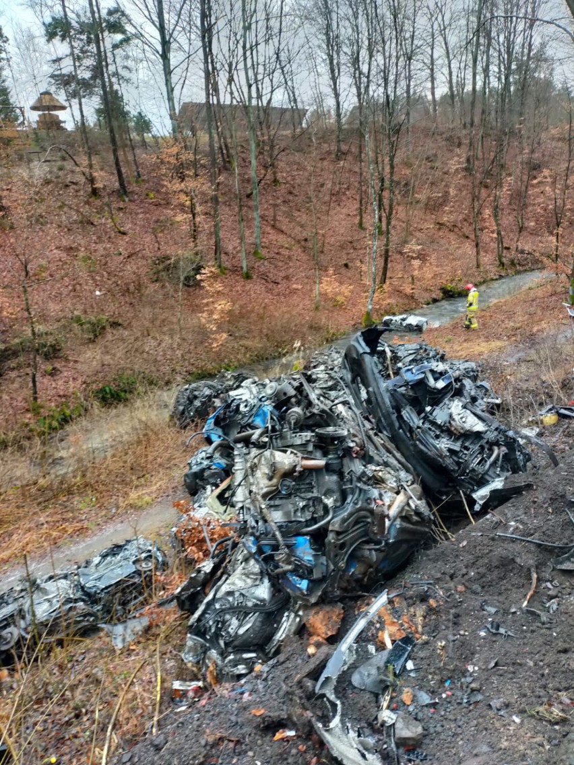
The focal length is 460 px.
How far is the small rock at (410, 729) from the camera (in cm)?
257.2
